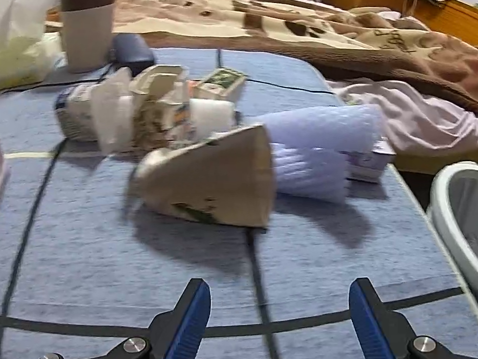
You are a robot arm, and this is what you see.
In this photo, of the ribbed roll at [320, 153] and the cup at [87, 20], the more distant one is the cup.
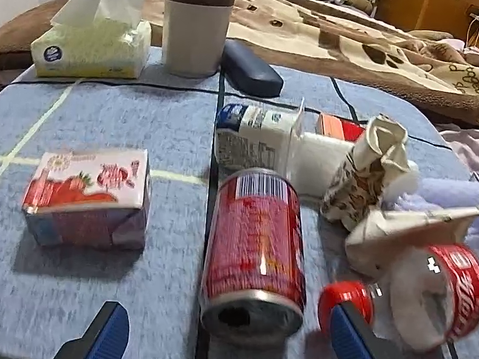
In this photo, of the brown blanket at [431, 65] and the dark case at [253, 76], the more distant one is the brown blanket.
